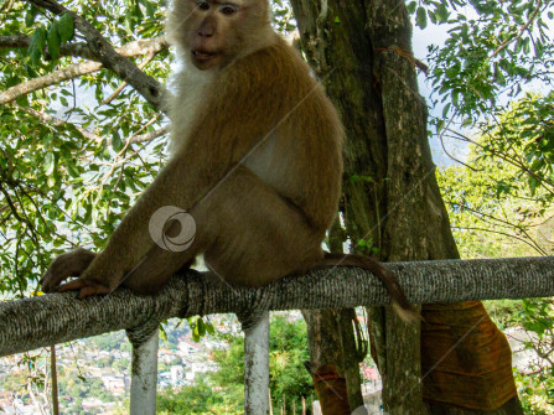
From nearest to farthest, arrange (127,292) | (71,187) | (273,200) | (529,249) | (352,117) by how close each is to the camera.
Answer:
(127,292)
(273,200)
(352,117)
(71,187)
(529,249)

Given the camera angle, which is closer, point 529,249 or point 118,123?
point 118,123

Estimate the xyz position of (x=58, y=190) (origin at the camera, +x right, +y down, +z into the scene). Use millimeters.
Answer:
(-1456, -116, 4425)

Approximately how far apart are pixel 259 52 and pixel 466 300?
52.9 inches

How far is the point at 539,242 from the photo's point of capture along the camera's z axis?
714cm

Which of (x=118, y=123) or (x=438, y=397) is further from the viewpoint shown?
(x=118, y=123)

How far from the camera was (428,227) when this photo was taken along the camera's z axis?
307cm

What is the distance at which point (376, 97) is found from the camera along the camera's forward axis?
10.2ft

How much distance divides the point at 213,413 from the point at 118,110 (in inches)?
328

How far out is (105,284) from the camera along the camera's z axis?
7.55 feet

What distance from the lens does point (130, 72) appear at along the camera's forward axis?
284cm

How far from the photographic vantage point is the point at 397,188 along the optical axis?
274 cm

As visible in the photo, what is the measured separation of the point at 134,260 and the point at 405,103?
1280 millimetres

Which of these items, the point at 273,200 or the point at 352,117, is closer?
the point at 273,200

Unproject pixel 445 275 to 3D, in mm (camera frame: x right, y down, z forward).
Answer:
(580, 232, 2384)

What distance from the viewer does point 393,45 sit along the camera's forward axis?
290 cm

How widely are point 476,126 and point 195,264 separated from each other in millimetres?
3186

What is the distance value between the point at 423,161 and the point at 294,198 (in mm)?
557

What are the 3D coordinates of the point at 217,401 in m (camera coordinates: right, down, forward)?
(-1.15, 3.70, 13.16)

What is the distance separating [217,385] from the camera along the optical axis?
13.5 m

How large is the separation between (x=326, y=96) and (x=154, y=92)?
792 millimetres

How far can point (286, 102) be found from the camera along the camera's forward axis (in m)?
2.78

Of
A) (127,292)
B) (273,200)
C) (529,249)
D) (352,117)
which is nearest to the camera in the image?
(127,292)
